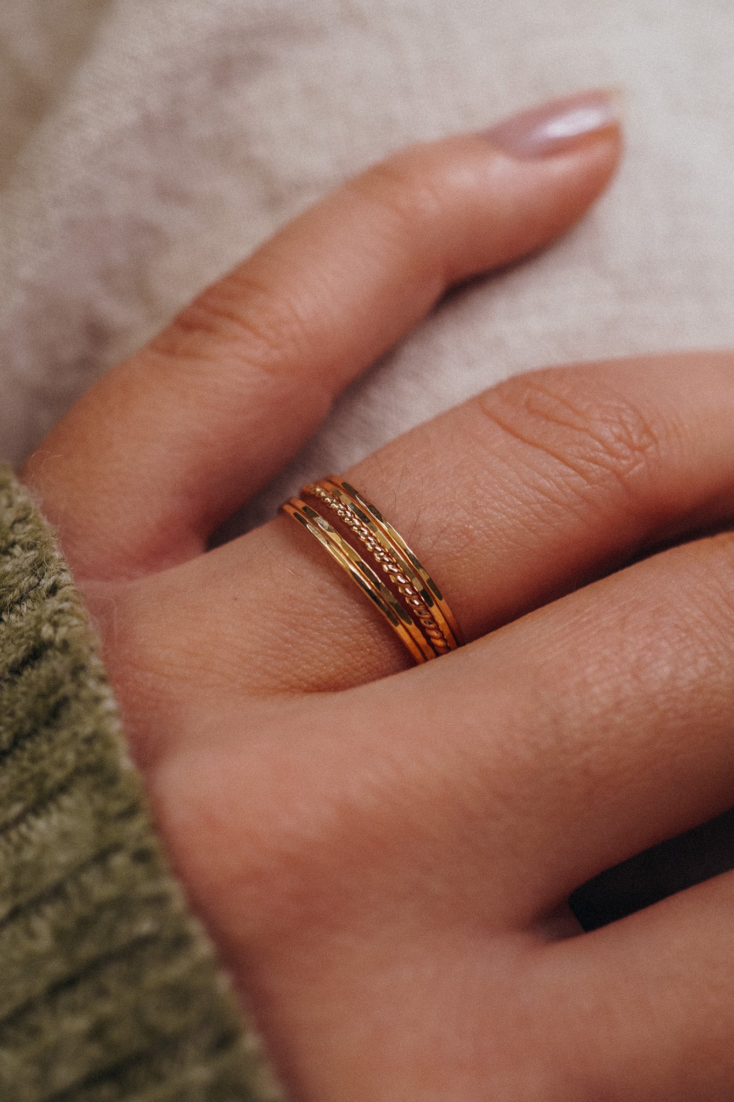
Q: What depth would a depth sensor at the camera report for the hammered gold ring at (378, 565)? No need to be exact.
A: about 9 centimeters
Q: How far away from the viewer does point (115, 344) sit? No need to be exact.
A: about 11 centimeters
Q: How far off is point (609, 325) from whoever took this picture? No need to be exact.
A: about 10 centimeters
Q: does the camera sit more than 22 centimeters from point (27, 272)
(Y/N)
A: N
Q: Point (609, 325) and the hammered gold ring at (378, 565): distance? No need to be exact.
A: about 4 centimeters
